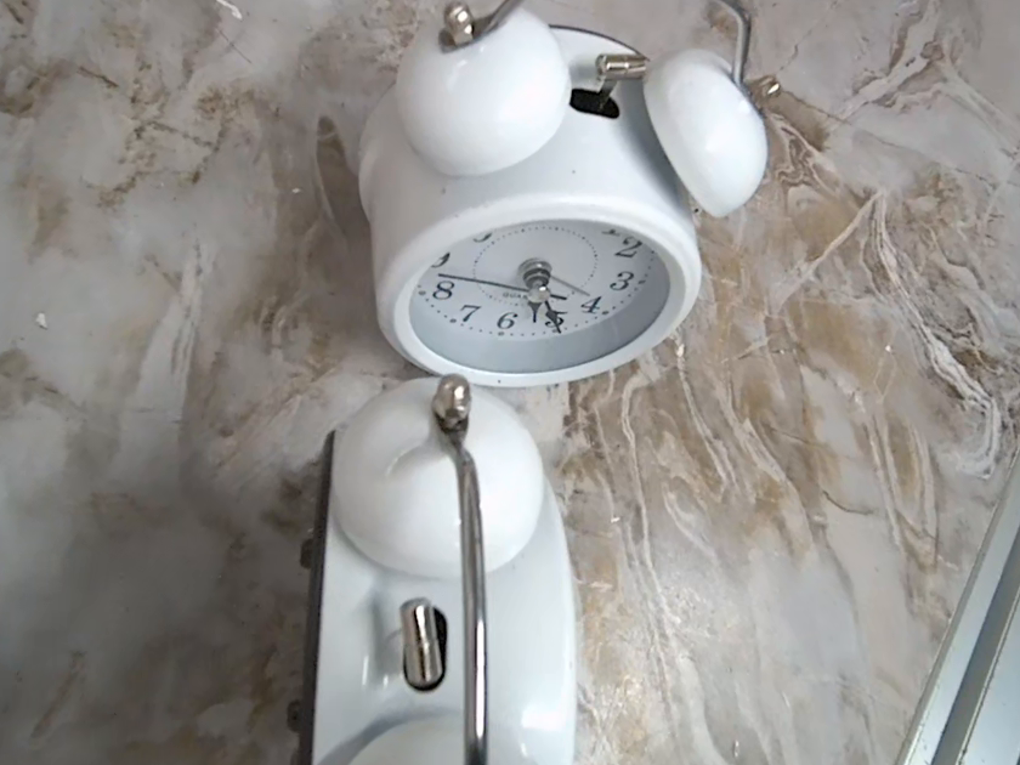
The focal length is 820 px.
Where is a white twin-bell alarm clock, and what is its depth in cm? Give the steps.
Location: (540, 149)
Edges: (397, 79), (698, 245)
Size in the image = sqrt((698 - 397)^2 + (245 - 79)^2) = 344 px
Real size: about 7.3 cm
Distance = focal length * real size / size in the image = 820 * 7.3 / 344 = 17.4 cm
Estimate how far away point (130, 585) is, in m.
0.20
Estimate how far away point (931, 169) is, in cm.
35.0
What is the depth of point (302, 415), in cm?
22.1
